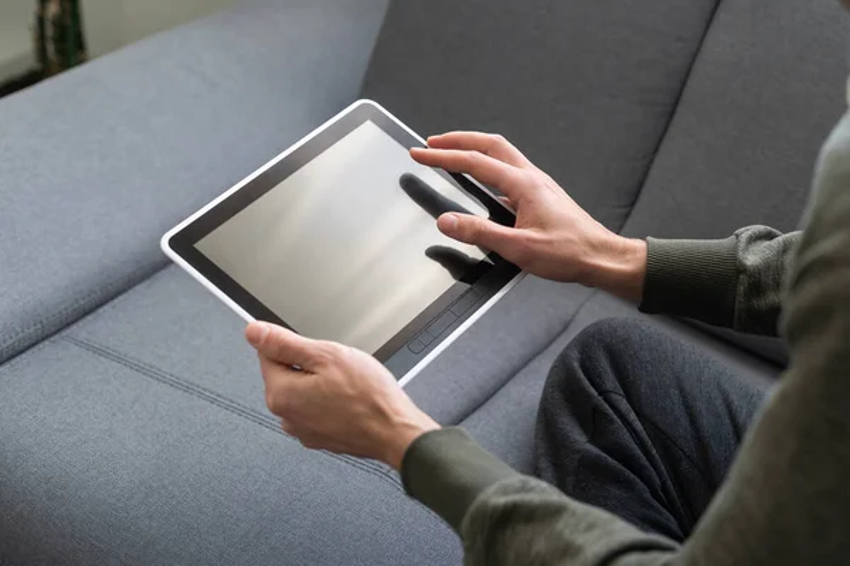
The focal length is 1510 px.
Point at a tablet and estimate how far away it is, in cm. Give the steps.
Pixel: (349, 242)
Edge pixels: (173, 228), (519, 270)
Size in the image = √((519 − 173)² + (270 − 228)²) = 349 px
Physical size ≈ 26.6 cm
Depth = focal length × physical size / size in the image = 1510 × 26.6 / 349 = 115.1 cm
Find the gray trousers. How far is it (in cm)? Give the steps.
Pixel: (641, 425)
Edge pixels: (547, 382), (731, 461)
Size in the image = √((731 − 547)² + (461 − 382)²) = 200 px
Physical size ≈ 15.5 cm
Depth = focal length × physical size / size in the image = 1510 × 15.5 / 200 = 117.0 cm
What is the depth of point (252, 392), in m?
1.285
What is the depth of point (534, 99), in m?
1.439
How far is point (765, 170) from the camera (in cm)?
133.4
